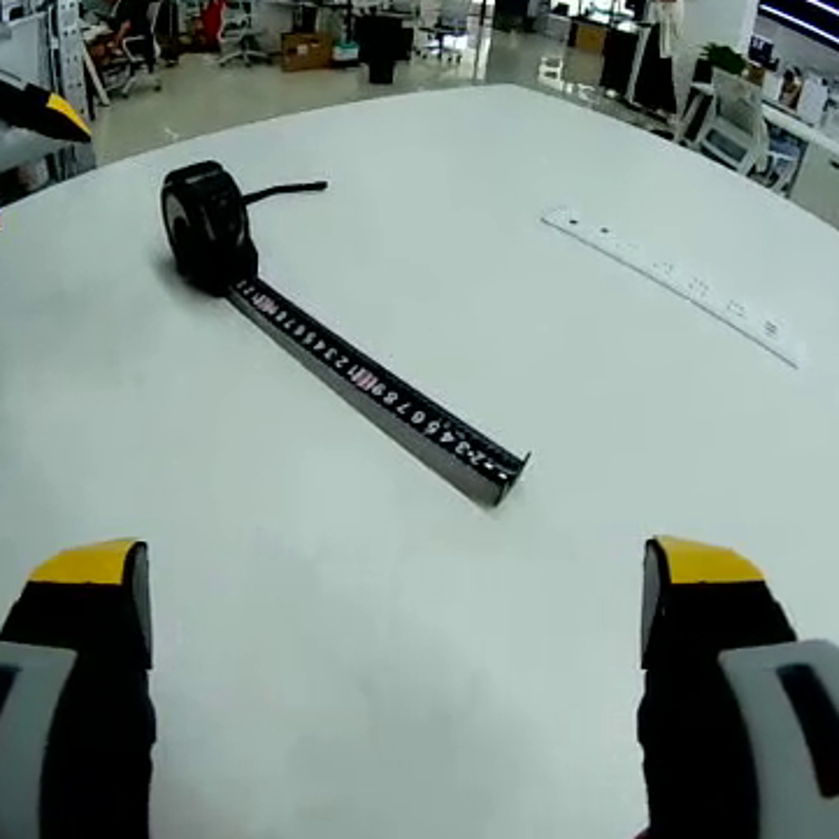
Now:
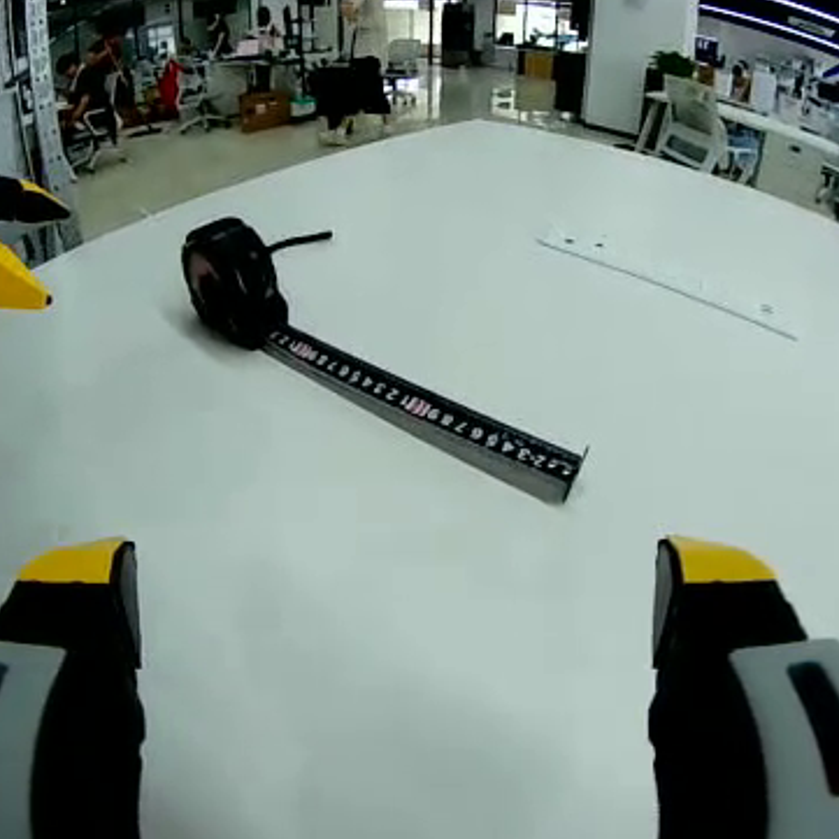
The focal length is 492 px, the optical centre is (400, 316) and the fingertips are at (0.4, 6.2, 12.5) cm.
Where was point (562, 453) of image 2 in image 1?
[503, 454]
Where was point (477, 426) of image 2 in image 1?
[420, 409]
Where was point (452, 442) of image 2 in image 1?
[392, 423]
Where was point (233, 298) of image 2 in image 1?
[202, 243]
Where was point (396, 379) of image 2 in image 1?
[347, 347]
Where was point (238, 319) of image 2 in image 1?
[204, 265]
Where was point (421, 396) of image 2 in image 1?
[370, 368]
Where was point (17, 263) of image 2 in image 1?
out of view
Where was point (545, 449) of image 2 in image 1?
[485, 447]
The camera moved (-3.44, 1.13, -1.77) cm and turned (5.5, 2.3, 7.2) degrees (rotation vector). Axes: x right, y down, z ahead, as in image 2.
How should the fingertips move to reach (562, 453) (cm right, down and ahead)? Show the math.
In image 1: (503, 454)
Lens distortion: too large to triangulate
Depth ≈ 24.9 cm
Right of the camera ≈ 8.8 cm
Down from the camera ≈ 7.4 cm
Offset = (right, down, depth) - fingertips = (8.8, 7.4, 24.9) - (0.4, 6.2, 12.5) = (8.4, 1.2, 12.4) cm
Between the fingers? no
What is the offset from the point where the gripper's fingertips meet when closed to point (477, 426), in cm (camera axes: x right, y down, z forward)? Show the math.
In image 1: (420, 409)
Lens distortion: small
With the camera's turn undone = (420, 409) rotated by (-5.5, -2.3, -7.2) degrees = (415, 457)
Shift in x = 415 - 477 = -62 px
Pixels from centre = 415 - 400 = 15 px
Depth = (focal length × move right - pixels from centre × move ahead) / shift = (492 × (-3.44) - 15 × (-1.77)) / (-62) = (-1692.48 - (-26.55)) / (-62) = -1665.93 / (-62) = 26.9 cm
Right of the camera ≈ 4.3 cm
Down from the camera ≈ 6.1 cm
Offset = (right, down, depth) - fingertips = (4.3, 6.1, 26.9) - (0.4, 6.2, 12.5) = (3.9, -0.1, 14.4) cm
Between the fingers? no
